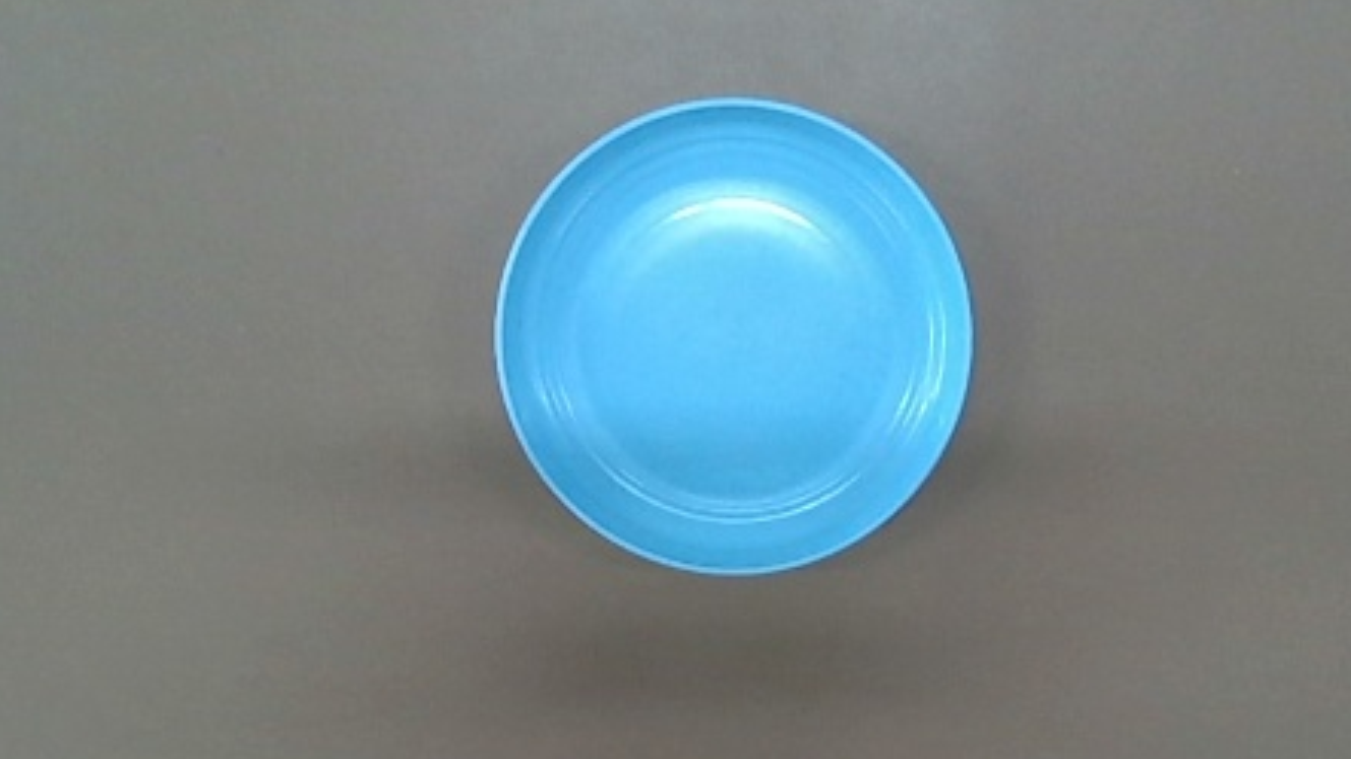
Would a 26 centimeters slot accommodate the blue plate at column 733, row 339 widthwise? (Y/N)
Answer:
Y
Report the depth value at the blue plate at column 733, row 339. Measure in cm. Number only.
Answer:
51.0
